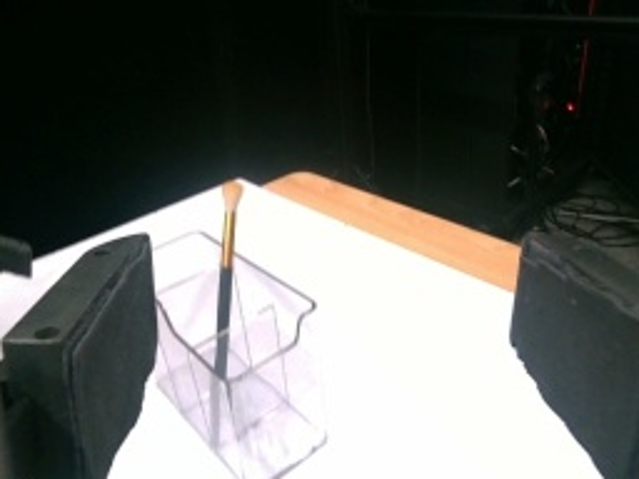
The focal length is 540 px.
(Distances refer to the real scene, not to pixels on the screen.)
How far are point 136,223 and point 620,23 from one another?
91.1 centimetres

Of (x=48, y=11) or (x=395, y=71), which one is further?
(x=395, y=71)

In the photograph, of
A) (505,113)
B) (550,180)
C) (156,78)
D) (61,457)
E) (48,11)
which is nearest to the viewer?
(61,457)

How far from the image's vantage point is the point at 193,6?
127.8cm

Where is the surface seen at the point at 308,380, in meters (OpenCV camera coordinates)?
(-0.007, 0.077, 0.297)

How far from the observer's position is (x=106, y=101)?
1200mm

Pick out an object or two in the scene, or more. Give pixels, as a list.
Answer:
- organiser [240,358]

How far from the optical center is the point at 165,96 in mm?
1295

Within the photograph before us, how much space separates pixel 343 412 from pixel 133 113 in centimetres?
108.7

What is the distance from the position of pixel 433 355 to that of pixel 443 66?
1360 millimetres

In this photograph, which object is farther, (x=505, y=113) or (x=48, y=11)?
(x=505, y=113)

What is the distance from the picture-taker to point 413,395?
36.3cm

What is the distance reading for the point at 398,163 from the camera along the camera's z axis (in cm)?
169.7

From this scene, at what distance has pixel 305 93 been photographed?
1.570 meters

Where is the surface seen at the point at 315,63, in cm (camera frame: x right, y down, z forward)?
(-1.2, -50.2, 154.5)

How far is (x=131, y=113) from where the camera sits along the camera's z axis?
1249 mm

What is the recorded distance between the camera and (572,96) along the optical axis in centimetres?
194.0

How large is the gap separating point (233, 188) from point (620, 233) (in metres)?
1.775
